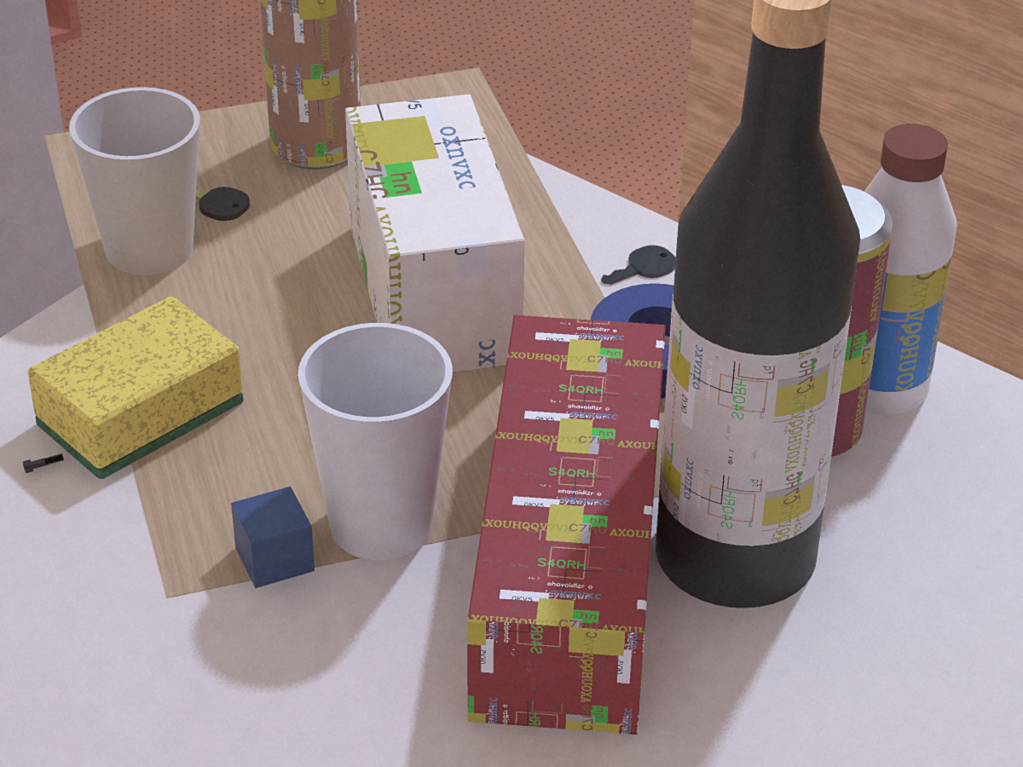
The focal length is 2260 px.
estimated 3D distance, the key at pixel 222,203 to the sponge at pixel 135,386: 8.0 inches
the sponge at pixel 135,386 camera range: 43.0 inches
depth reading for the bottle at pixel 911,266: 42.4 inches
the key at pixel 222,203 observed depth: 49.8 inches
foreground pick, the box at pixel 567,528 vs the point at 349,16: The box at pixel 567,528
